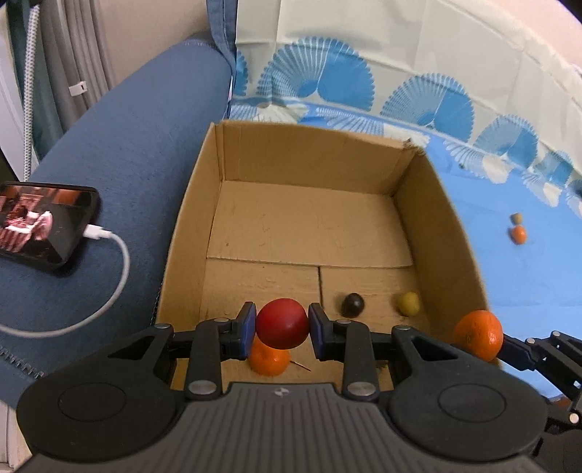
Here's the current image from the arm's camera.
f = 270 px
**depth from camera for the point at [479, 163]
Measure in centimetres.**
Relative to the camera, the point at [479, 163] sits at a depth of 53.9 cm.

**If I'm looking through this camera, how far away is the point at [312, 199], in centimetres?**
The z-distance from the camera to the point at [312, 199] is 37.9 cm.

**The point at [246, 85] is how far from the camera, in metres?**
From the lens, the point at [246, 85] is about 0.508 m away.

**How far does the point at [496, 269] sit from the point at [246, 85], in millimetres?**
The straight-line distance between the point at [246, 85] and the point at [496, 269] is 619 mm.

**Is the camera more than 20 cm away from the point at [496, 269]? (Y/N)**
Y

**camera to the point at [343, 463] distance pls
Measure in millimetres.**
The point at [343, 463] lies at roughly 37 mm from the camera.

